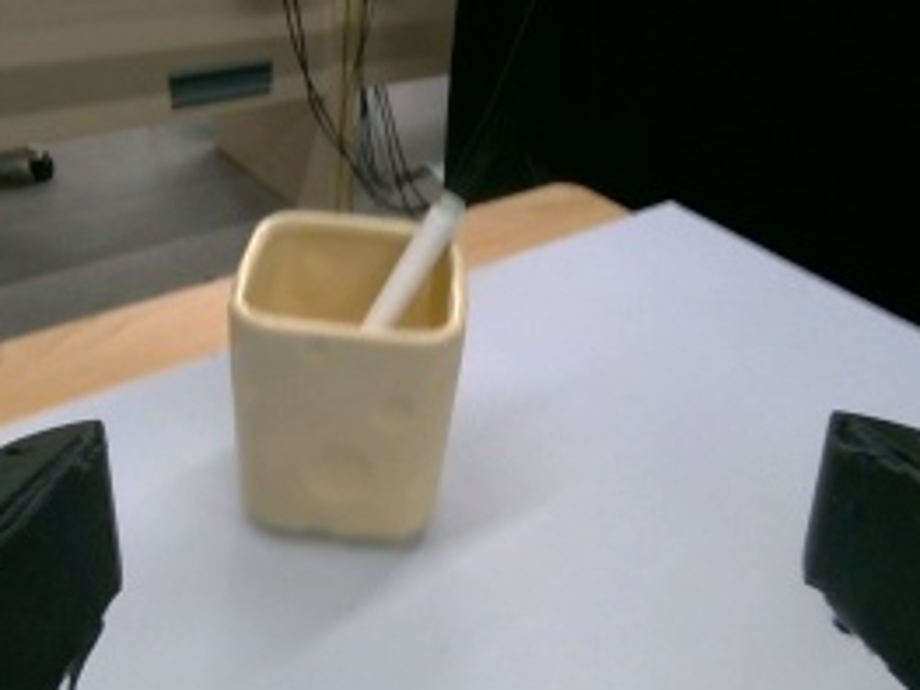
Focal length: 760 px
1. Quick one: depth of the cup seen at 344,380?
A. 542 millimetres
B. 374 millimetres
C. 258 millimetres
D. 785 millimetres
C
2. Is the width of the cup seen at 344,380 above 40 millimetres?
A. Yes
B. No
A
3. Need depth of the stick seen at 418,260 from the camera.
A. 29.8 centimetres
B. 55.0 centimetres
A
